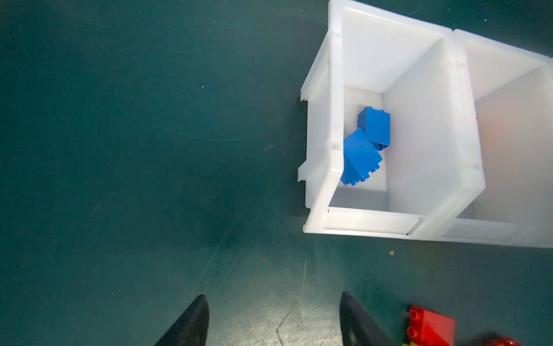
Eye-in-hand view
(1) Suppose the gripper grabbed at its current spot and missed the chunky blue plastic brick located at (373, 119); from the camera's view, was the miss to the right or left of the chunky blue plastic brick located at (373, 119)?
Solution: Left.
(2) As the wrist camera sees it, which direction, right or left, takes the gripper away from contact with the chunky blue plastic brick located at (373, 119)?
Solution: Left.
